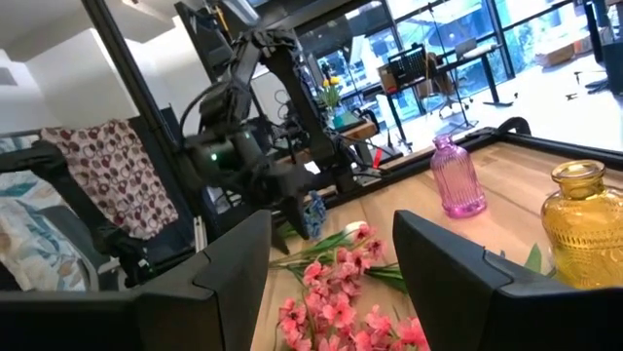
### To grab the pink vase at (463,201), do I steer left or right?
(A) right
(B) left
(A) right

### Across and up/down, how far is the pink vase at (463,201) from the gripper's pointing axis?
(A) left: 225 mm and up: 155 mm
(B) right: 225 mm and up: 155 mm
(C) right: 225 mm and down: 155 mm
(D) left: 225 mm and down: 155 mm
(C) right: 225 mm and down: 155 mm

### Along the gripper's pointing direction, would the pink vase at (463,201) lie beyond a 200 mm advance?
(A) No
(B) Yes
(B) Yes

